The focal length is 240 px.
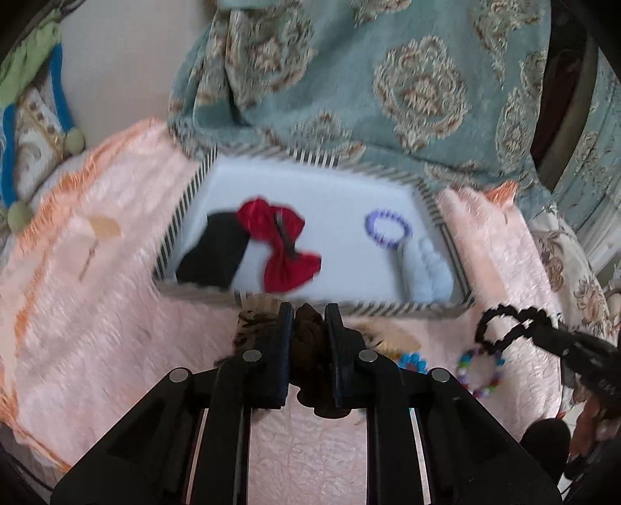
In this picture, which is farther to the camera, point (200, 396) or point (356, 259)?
point (356, 259)

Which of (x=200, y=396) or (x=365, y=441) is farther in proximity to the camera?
(x=365, y=441)

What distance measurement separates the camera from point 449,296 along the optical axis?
0.216m

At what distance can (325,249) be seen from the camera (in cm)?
26.7

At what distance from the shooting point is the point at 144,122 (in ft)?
1.252

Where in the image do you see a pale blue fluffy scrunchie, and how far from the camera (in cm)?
(427, 272), 23.0 cm

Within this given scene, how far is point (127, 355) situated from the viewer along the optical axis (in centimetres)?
14.8

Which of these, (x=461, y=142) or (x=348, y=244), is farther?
(x=461, y=142)

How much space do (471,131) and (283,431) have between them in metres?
0.576

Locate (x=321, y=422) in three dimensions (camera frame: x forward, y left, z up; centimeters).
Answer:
(15.9, -1.1, -13.5)

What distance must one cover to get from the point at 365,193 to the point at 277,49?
12.15 inches

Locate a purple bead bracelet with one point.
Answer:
[388,230]

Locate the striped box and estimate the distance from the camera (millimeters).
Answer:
[388, 308], 200 millimeters

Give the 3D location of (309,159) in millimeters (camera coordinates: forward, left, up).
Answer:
(329, -2, 138)

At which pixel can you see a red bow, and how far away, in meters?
[283, 244], 0.238 meters

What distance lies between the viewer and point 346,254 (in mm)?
268

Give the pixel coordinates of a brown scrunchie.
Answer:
(308, 342)

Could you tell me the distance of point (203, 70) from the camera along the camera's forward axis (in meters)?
0.285

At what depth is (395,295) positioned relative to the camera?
0.806 ft

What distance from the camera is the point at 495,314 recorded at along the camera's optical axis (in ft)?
0.494

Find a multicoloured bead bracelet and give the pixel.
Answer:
[481,373]

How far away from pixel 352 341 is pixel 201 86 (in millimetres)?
425

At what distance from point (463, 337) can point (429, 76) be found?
0.452 metres
